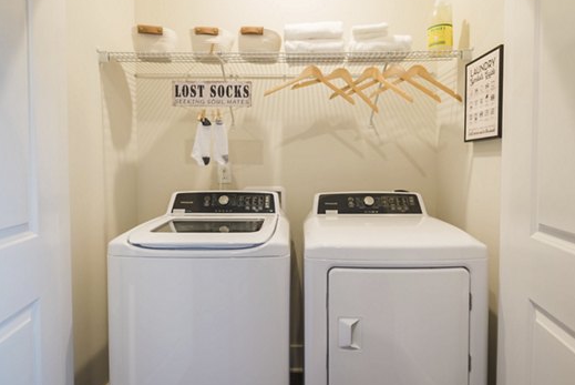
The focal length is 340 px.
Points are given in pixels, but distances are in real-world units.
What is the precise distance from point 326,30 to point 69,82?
1.19m

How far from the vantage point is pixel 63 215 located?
1141 millimetres

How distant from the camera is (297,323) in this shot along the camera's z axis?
2.16m

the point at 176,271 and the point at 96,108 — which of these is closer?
the point at 176,271

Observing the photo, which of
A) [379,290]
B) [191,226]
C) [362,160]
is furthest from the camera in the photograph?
[362,160]

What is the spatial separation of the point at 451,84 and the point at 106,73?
1.88m

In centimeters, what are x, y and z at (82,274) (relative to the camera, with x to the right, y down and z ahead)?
(-94, 38, 159)

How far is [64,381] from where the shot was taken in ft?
3.77

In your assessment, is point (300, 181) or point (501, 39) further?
point (300, 181)

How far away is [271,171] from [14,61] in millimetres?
1418

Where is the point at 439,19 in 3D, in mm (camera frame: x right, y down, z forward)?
(781, -888, 1718)

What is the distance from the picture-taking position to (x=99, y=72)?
1.73m

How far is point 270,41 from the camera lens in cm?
173

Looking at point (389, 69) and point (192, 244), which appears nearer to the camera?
point (192, 244)

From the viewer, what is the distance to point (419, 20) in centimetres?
205

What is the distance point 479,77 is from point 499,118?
29cm

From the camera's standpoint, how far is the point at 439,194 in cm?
208

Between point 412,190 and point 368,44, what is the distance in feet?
3.05

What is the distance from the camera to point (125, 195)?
203 centimetres

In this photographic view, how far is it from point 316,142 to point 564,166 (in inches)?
57.1

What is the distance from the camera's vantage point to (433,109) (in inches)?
82.4

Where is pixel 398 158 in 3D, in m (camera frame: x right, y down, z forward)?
(0.70, -0.22, 2.11)

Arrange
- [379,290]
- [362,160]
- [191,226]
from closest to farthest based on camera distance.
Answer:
[379,290] → [191,226] → [362,160]
